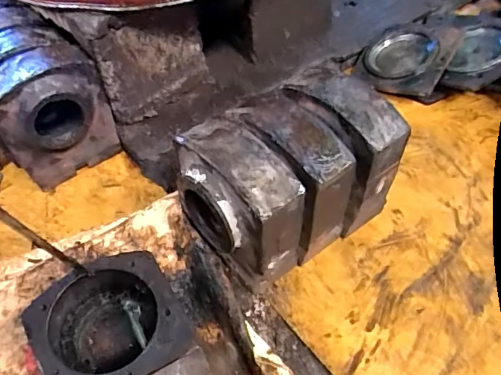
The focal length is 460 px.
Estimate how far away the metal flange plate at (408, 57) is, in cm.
78.9
